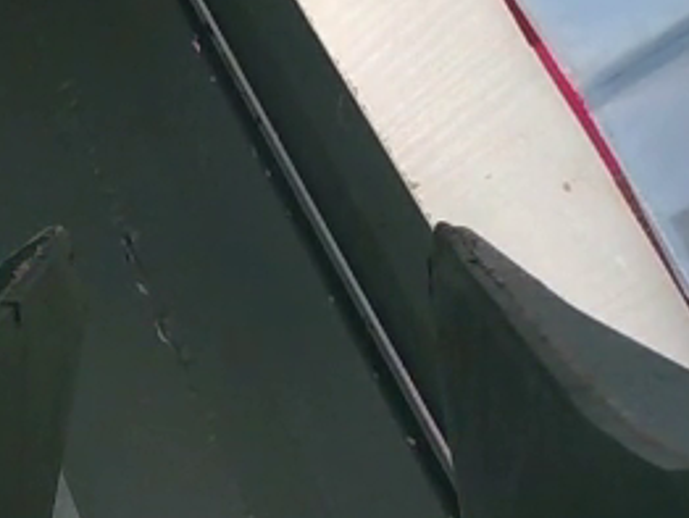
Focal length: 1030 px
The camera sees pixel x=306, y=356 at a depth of 0.331 m.
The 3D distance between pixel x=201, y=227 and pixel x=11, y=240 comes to 0.088 m.
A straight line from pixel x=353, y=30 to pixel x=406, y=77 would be 0.025 m long.
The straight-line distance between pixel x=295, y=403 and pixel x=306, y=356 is 0.015 m.
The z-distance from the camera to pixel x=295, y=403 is 0.333 m.
